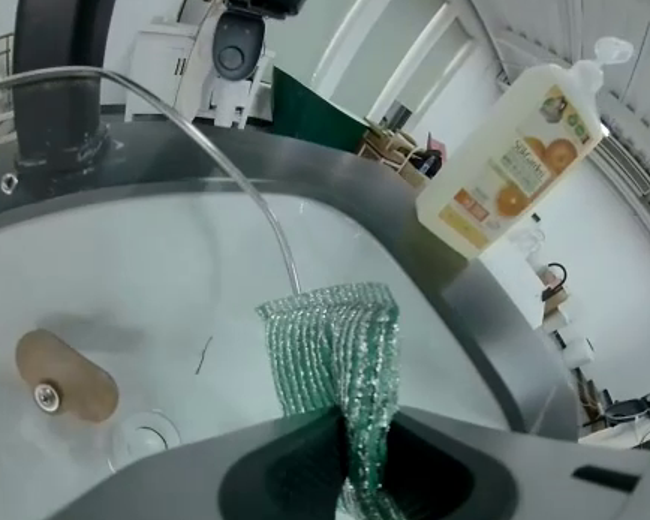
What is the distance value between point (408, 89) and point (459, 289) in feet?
12.34

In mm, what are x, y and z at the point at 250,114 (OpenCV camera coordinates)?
(-759, -1457, 2119)

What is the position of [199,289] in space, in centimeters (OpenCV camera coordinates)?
(-10.3, 2.2, 17.7)

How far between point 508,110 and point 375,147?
247.4 cm

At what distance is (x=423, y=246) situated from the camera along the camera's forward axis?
21.7 cm

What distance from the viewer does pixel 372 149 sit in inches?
92.58

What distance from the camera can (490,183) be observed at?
18.8cm

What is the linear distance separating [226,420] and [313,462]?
0.468ft

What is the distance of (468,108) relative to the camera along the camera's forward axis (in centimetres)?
321.0

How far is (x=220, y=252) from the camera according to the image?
17.4 cm

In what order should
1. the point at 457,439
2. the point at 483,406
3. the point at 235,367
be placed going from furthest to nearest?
1. the point at 235,367
2. the point at 483,406
3. the point at 457,439

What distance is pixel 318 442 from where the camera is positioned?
0.218ft

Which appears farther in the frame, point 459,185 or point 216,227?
point 459,185

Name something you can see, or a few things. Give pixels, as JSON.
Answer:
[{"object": "green mesh scouring cloth", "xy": [336, 351]}]

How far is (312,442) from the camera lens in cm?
6.4

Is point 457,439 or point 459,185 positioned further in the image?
point 459,185

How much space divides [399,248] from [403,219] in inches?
2.23

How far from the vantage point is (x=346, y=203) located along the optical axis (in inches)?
8.07
